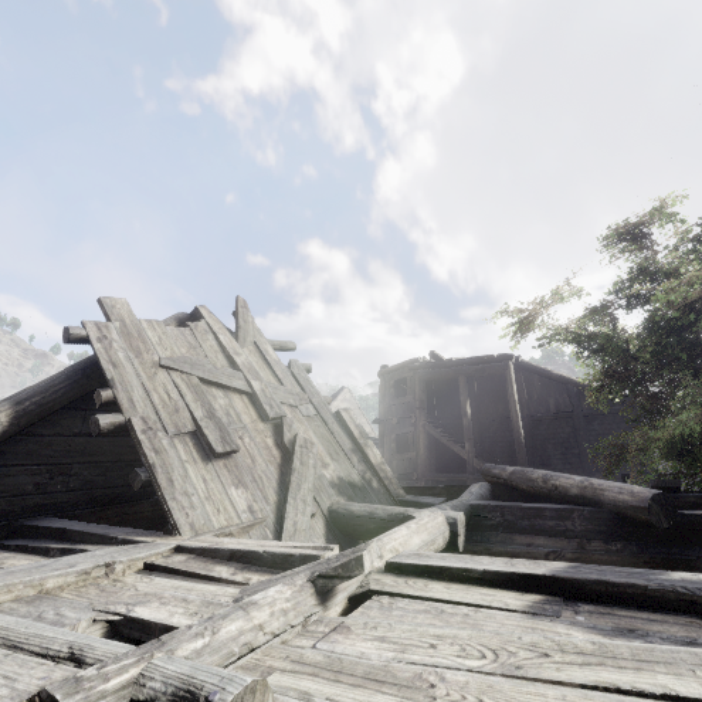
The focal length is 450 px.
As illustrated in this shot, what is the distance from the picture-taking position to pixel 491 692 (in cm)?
178

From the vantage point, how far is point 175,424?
18.8 feet

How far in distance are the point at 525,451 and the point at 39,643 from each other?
20.5m

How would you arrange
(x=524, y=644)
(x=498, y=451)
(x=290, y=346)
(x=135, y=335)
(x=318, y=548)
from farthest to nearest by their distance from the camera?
(x=498, y=451), (x=290, y=346), (x=135, y=335), (x=318, y=548), (x=524, y=644)

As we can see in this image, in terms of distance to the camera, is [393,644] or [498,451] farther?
[498,451]

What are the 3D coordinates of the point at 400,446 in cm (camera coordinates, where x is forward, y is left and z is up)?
(2556, -284, -536)

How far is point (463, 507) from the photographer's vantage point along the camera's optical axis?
22.0 feet

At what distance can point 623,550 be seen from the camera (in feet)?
19.8

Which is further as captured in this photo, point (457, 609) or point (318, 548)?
point (318, 548)

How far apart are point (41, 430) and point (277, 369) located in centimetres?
338

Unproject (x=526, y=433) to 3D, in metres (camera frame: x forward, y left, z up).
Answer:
(22.09, -8.71, -4.08)

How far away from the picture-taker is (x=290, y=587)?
270 cm

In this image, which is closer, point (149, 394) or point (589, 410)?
point (149, 394)

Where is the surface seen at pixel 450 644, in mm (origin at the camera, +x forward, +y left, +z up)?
(2178, -476, -1393)

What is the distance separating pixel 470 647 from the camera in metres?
2.13

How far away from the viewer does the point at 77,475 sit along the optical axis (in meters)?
6.35

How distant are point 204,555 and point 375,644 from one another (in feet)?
8.09

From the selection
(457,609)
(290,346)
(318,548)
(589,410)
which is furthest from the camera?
(589,410)

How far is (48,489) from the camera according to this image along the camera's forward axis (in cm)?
602

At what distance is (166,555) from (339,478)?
303 centimetres

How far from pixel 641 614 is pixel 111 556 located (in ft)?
12.9

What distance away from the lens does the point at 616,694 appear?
5.61ft

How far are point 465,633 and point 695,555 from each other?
527 centimetres
